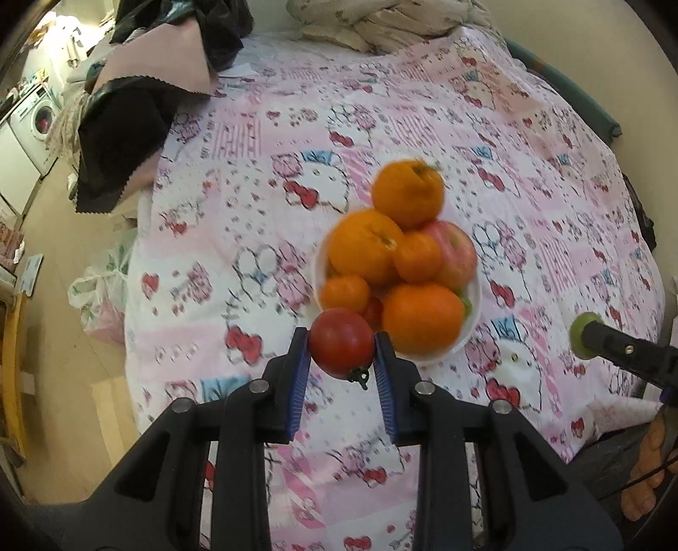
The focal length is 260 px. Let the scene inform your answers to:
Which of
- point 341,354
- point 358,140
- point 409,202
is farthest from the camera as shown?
point 358,140

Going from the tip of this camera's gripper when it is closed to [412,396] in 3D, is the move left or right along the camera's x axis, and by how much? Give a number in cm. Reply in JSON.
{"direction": "right", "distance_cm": 2.3}

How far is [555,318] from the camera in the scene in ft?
0.952

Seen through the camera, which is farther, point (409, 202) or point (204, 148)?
point (204, 148)

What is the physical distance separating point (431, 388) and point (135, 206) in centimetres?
46.4

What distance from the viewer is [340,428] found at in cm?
21.4

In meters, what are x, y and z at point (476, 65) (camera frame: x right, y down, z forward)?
(0.391, -0.593, 0.498)

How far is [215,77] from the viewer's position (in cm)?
41.4

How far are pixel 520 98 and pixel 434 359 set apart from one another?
73.1 cm

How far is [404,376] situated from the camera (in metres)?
0.086

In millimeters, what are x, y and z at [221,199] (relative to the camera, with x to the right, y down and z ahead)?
(-161, -97, 318)

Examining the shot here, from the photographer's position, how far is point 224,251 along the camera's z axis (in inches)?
11.28

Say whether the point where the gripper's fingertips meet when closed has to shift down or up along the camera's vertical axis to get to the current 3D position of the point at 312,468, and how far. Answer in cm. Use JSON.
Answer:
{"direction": "down", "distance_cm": 14.8}

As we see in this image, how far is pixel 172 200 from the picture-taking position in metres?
0.311

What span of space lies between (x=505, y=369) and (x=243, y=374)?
0.961 feet

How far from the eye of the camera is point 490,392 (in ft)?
0.797

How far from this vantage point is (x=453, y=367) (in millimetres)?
256

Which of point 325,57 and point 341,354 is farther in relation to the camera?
point 325,57

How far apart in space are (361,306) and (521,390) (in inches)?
9.03

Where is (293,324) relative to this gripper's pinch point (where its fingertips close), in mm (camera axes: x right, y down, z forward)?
(-47, 18, 126)

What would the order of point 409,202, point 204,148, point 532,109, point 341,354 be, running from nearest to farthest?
1. point 341,354
2. point 409,202
3. point 204,148
4. point 532,109

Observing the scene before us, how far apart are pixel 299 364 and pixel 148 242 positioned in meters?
0.317

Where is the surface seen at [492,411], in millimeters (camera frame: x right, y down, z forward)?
(46, 42, 60)

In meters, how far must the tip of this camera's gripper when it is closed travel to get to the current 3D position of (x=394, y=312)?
0.106

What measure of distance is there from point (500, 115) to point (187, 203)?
0.767 m

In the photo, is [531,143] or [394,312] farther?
[531,143]

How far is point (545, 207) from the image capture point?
1.256ft
